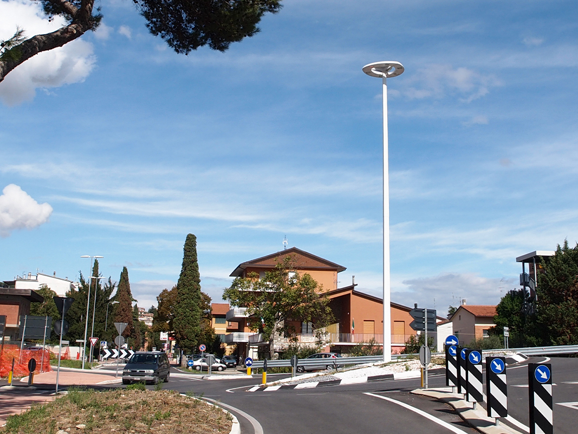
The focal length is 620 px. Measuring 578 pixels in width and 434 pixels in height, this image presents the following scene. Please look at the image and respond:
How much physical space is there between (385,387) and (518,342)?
27.8 m

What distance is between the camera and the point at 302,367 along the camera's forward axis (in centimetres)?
3624

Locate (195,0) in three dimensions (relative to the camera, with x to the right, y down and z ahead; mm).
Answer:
(-2235, -5250, 15321)

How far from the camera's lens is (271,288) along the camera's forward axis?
47.0m

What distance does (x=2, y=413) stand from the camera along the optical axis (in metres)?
12.8

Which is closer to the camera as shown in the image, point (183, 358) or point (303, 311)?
point (303, 311)

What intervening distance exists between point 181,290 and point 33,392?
43.4m

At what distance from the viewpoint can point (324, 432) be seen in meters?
10.2

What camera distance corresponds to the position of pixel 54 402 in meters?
12.7

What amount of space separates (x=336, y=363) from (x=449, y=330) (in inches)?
1366

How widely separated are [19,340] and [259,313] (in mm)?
16896

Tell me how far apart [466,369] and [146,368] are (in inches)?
728

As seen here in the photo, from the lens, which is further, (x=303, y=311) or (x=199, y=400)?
(x=303, y=311)

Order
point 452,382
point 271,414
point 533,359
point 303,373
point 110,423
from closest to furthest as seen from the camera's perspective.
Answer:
point 110,423
point 271,414
point 452,382
point 533,359
point 303,373

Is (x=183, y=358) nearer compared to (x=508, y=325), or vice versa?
(x=508, y=325)

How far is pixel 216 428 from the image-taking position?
10.5 metres

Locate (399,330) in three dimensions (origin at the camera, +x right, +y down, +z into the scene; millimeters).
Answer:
(10707, 10962, 58967)

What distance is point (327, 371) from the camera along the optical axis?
88.3 ft

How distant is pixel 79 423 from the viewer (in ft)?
33.2

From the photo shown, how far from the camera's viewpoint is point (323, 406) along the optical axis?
44.2 feet

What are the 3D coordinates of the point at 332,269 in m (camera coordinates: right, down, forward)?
(4.79, 5.75, 67.16)

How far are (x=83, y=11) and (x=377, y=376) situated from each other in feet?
51.0

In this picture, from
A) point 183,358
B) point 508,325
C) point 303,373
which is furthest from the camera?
point 183,358
